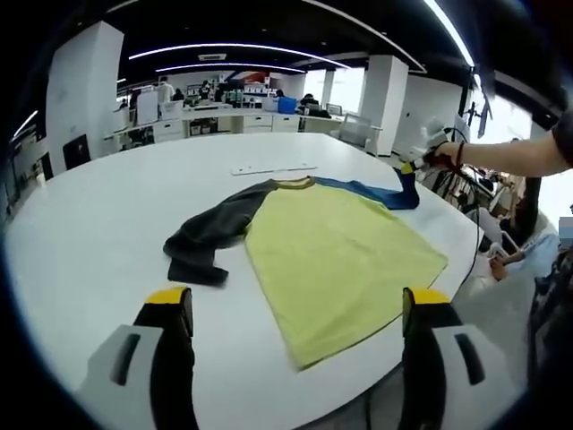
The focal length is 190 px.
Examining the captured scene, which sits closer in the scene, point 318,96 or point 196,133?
point 196,133

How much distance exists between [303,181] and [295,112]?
95.97 inches

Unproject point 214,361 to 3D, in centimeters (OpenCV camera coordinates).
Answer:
(-9.0, 16.7, 14.8)

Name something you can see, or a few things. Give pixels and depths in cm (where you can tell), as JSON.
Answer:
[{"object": "dark grey sleeve", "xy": [210, 235], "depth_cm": 29.5}, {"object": "yellow raglan shirt", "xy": [340, 255], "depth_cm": 30.7}, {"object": "blue sleeve", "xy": [380, 193], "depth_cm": 53.7}, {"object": "white table", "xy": [98, 215]}, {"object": "thin white strip", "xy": [273, 168], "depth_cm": 59.4}]

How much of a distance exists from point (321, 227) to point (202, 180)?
36.2cm

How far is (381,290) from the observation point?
251 millimetres

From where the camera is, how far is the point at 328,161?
71.6 centimetres

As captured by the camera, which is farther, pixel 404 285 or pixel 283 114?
pixel 283 114

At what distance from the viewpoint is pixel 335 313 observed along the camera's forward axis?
21.8cm

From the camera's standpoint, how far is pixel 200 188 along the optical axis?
1.493 feet

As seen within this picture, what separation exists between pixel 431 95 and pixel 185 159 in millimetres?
5125

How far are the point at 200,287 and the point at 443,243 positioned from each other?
526mm

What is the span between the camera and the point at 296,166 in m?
0.638

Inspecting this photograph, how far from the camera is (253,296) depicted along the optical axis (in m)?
0.234

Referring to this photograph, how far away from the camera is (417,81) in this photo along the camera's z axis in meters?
3.142

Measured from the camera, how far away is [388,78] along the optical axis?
3.005m

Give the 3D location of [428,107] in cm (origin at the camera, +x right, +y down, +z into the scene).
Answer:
(322.6, -251.7, 319.2)

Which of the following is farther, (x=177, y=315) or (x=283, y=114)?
(x=283, y=114)
